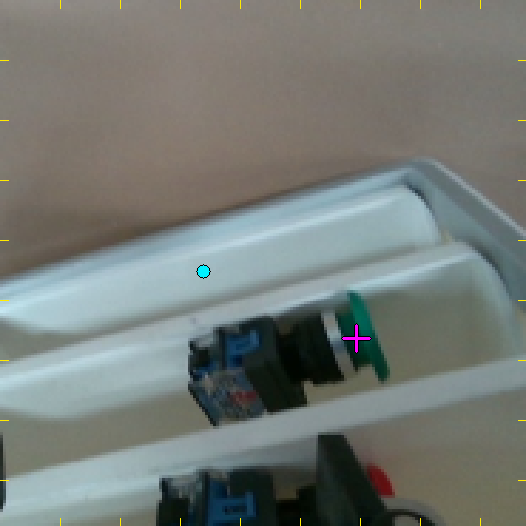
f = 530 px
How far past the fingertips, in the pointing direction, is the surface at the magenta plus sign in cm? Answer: 4.4 centimetres
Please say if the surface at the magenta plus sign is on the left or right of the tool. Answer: right
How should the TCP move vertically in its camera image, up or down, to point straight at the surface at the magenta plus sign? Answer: up
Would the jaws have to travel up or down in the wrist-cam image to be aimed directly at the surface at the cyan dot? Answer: up
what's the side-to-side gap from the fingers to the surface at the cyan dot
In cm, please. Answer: 1.6 centimetres right
